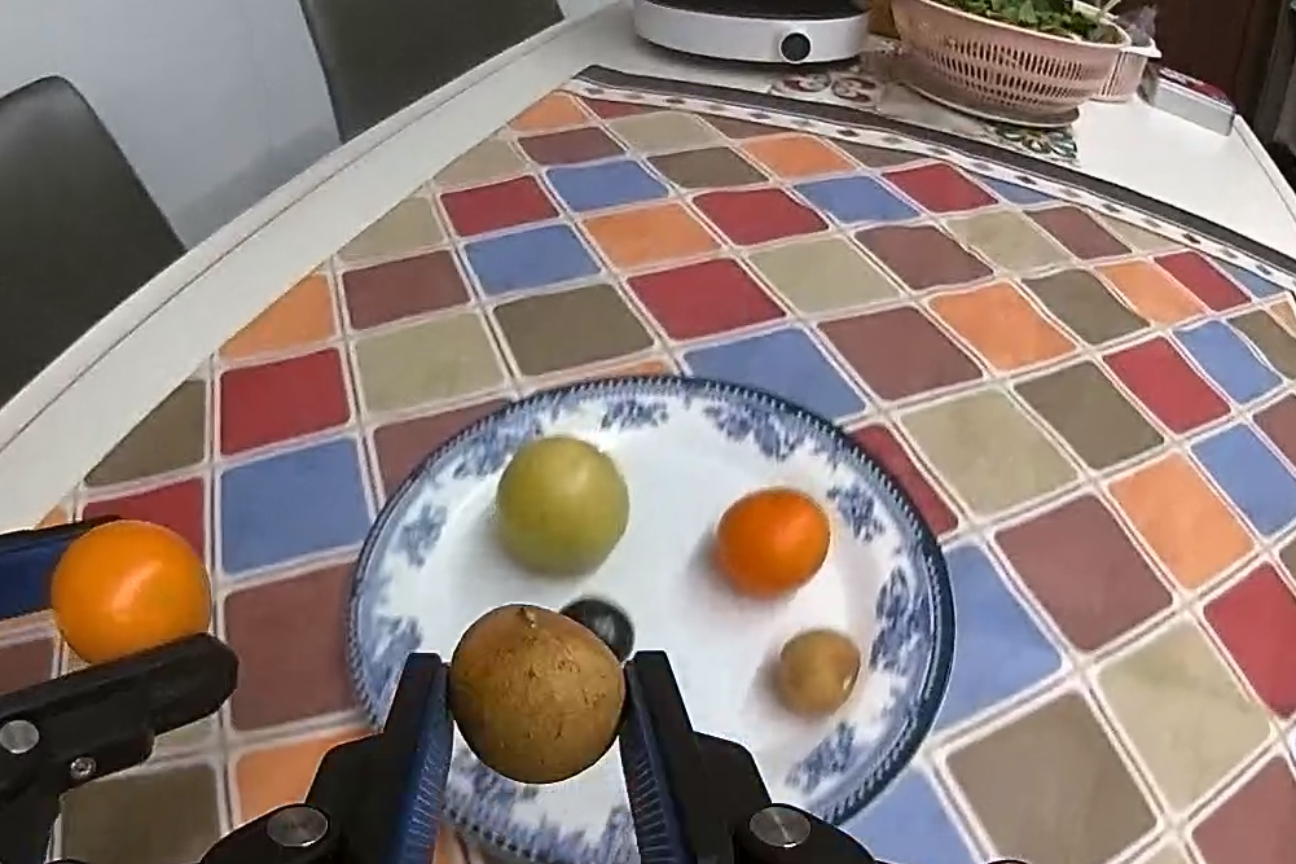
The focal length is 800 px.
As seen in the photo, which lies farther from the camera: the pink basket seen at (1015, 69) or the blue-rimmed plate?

The pink basket

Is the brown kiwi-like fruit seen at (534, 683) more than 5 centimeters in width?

No

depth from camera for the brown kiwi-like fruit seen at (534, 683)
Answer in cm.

About 10.9 centimeters

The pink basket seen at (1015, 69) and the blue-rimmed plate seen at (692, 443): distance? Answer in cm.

About 49.6 centimeters

